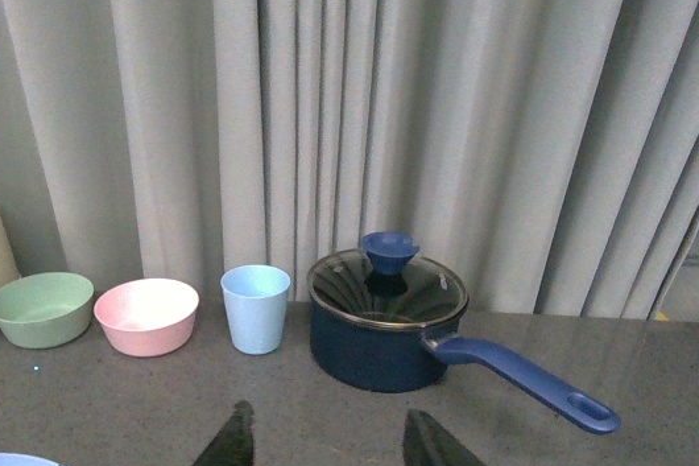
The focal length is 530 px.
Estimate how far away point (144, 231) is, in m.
0.657
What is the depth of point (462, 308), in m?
0.514
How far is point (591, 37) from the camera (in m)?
0.501
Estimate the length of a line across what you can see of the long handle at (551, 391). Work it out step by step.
Actual size ~ 16.3 cm
Edges: (441, 339), (618, 423)
Size in pixels = sqrt((618 - 441)**2 + (423 - 339)**2) = 196 px
